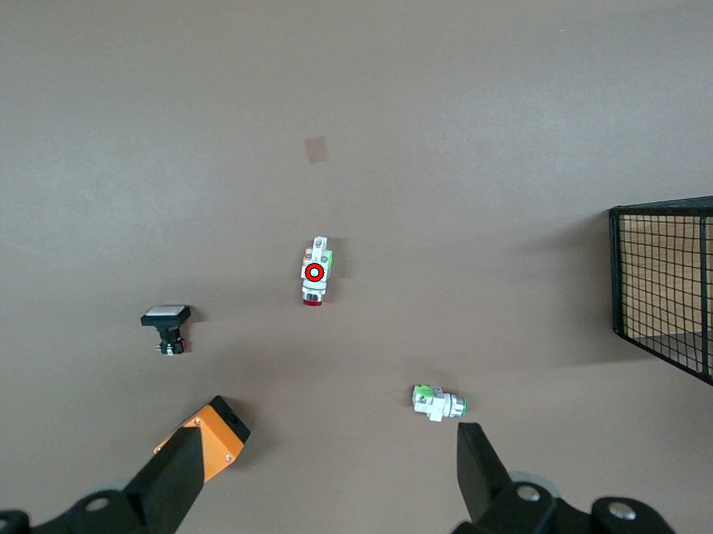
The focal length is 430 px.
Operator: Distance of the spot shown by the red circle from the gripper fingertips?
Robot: 350 mm.
